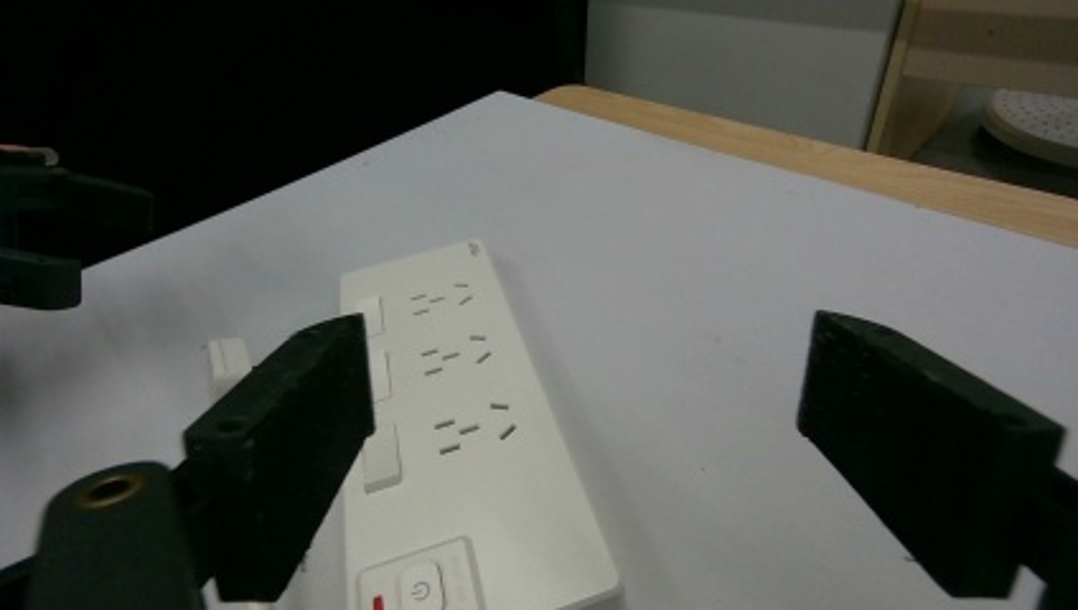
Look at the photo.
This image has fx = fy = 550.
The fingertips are 12 centimeters off the tabletop.
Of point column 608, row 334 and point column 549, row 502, point column 608, row 334 is lower.
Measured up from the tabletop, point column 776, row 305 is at 0 centimeters.
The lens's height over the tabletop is 20 centimeters.
